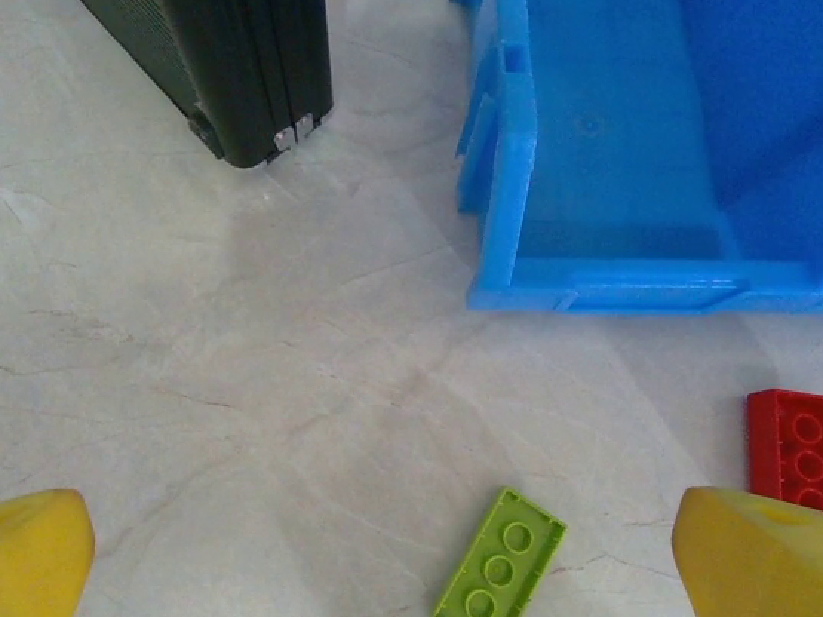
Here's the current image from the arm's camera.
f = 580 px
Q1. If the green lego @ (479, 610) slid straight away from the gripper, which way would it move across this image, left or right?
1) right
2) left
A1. 1

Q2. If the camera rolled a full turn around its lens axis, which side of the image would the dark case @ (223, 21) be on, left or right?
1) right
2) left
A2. 2

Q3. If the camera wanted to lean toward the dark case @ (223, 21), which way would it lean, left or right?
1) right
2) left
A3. 2

